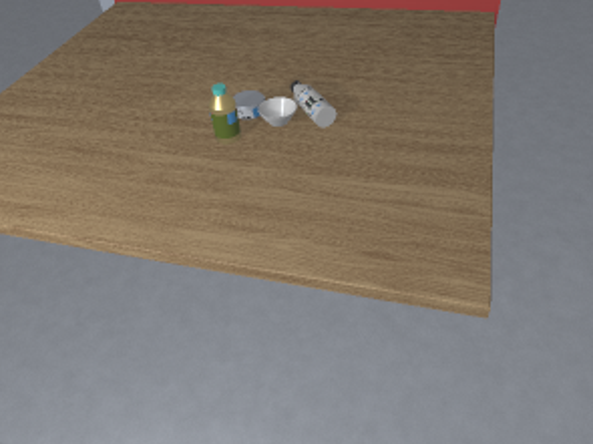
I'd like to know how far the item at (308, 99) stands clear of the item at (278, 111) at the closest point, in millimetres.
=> 17
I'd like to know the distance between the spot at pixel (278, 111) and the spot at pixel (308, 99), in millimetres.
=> 84
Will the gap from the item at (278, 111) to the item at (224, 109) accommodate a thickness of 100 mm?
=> No
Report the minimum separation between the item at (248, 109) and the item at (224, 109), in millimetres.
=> 41
